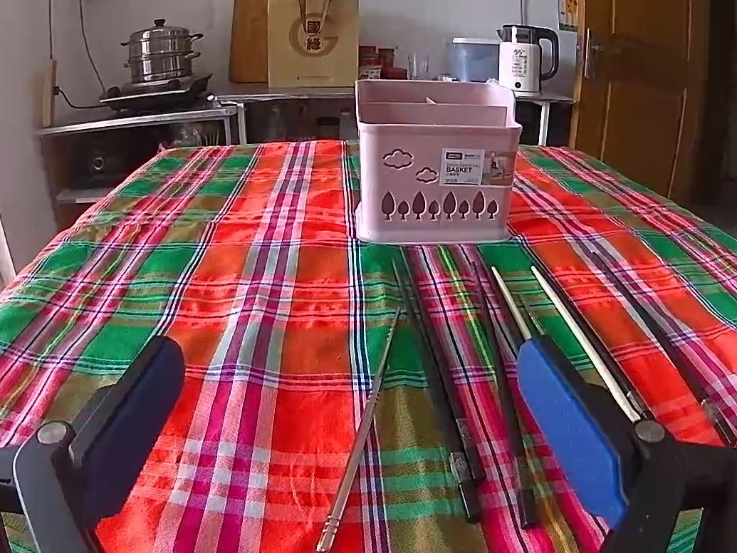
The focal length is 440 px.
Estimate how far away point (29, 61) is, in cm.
110.7
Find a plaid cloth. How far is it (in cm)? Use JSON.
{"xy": [233, 253], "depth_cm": 37.3}
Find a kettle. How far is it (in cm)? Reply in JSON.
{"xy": [521, 50], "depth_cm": 128.1}
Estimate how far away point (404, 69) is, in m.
1.670
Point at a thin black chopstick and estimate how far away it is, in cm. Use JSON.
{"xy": [446, 423], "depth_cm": 20.6}
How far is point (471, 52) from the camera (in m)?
1.500
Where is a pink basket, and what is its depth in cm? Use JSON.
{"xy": [438, 144], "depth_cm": 36.9}
